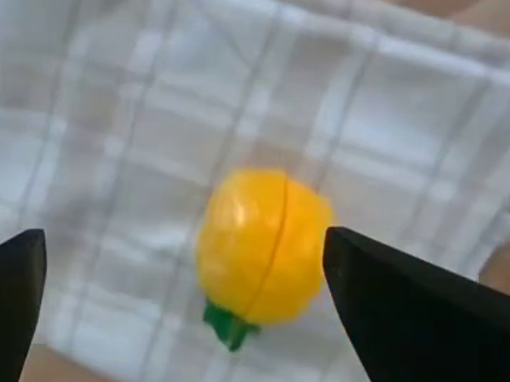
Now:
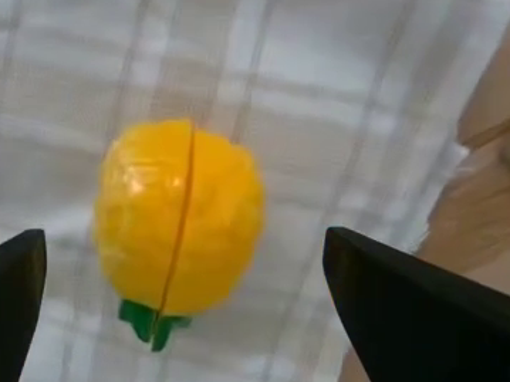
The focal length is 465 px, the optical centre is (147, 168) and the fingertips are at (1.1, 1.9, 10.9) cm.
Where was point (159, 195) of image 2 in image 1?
[257, 228]
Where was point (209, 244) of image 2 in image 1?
[291, 272]
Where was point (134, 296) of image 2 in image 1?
[225, 303]
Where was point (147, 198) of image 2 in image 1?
[247, 228]
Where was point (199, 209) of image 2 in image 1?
[288, 243]
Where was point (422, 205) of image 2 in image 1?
[474, 261]
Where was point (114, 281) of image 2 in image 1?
[209, 290]
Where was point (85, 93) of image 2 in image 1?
[199, 138]
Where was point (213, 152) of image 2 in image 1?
[301, 199]
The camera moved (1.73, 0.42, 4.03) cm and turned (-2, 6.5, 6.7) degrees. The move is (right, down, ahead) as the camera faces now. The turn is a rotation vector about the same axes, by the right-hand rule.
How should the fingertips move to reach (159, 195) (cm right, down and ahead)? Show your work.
Match in image 1: (257, 228)
Lens distortion: small
Without the rotation = (257, 228) rotated by (2, -6.5, -6.7) degrees = (207, 201)
Disparity in x = 207 - 159 = 48 px
Pixels from centre = 207 - 147 = 60 px
Depth = (focal length * move right - pixels from centre * move ahead) / disparity = (465 * 1.73 - 60 * 4.03) / 48 = (804.45 - 241.8) / 48 = 562.65 / 48 = 11.7 cm
Right of the camera = (x - centre x) * depth / focal length = (159 - 147) * 11.7 / 465 = 0.3 cm
Down from the camera = (y - centre y) * depth / focal length = (195 - 168) * 11.7 / 465 = 0.7 cm
From the fingertips = (right, down, depth) - fingertips = (0.3, 0.7, 11.7) - (1.1, 1.9, 10.9) = (-0.8, -1.2, 0.8) cm
Would closing now pinch that exact spot? maybe
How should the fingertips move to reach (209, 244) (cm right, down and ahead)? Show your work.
Match in image 1: (291, 272)
Lens distortion: small
Without the rotation = (291, 272) rotated by (2, -6.5, -6.7) degrees = (244, 239)
Disparity in x = 244 - 209 = 35 px
Pixels from centre = 244 - 147 = 97 px
Depth = (focal length * move right - pixels from centre * move ahead) / disparity = (465 * 1.73 - 97 * 4.03) / 35 = (804.45 - 390.91) / 35 = 413.54 / 35 = 11.8 cm
Right of the camera = (x - centre x) * depth / focal length = (209 - 147) * 11.8 / 465 = 1.6 cm
Down from the camera = (y - centre y) * depth / focal length = (244 - 168) * 11.8 / 465 = 1.9 cm
From the fingertips = (right, down, depth) - fingertips = (1.6, 1.9, 11.8) - (1.1, 1.9, 10.9) = (0.5, 0.0, 0.9) cm
Would closing now pinch that exact spot? maybe
